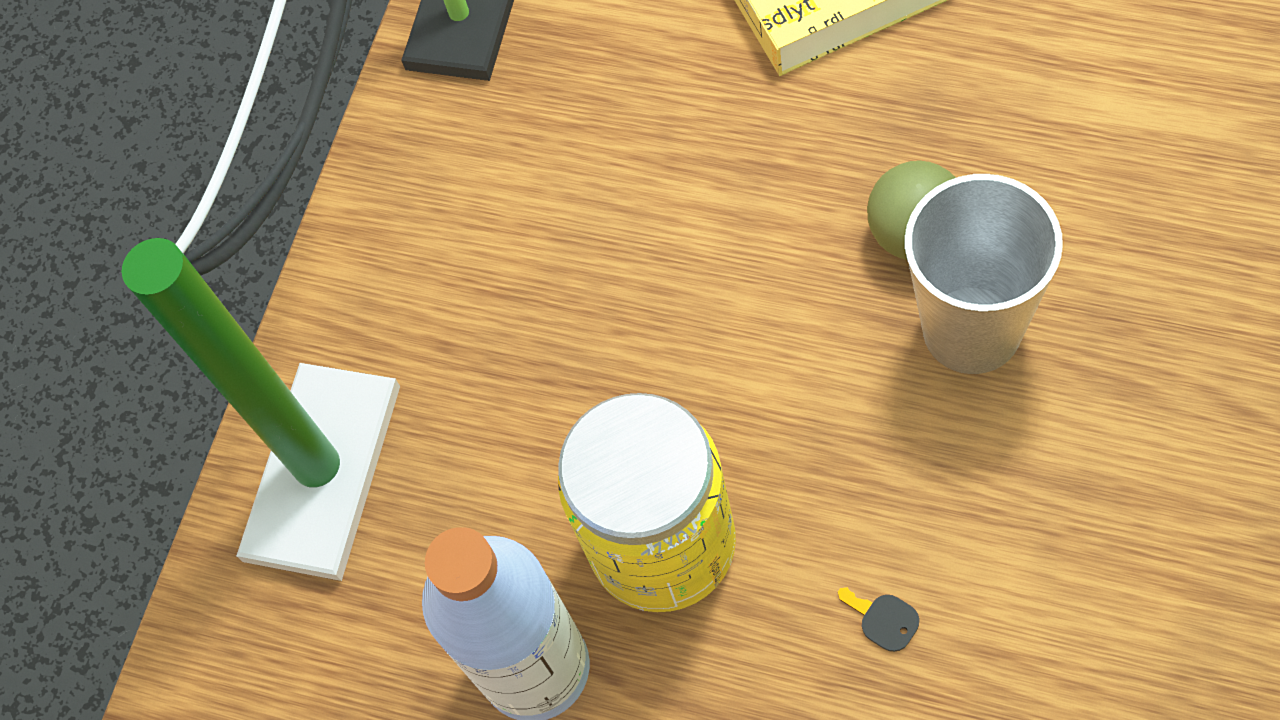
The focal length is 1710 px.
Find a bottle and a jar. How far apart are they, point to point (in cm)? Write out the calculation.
Bottle: at (503, 624), depth ≈ 77.8 cm
Jar: at (647, 501), depth ≈ 81.9 cm
Offset in the image plane ≈ 8.4 cm
Depth offset = 81.9 − 77.8 = 4.1 cm
Distance = √(offset in the image plane² + depth offset²) = √(8.4² + 4.1²) = 9.3 cm
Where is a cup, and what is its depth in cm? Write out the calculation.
Location: (980, 264)
Opposite edges: (905, 237), (1039, 302)
Size in pixels = √((1039 − 905)² + (302 − 237)²) = 149 px
Real size ≈ 7.6 cm
Distance from the camera = focal length × real size ÷ size in pixels = 1710 × 7.6 ÷ 149 = 87.2 cm
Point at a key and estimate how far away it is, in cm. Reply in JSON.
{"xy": [884, 619], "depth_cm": 90.4}
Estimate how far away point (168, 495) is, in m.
2.007
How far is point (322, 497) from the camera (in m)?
0.959
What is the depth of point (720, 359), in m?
0.981
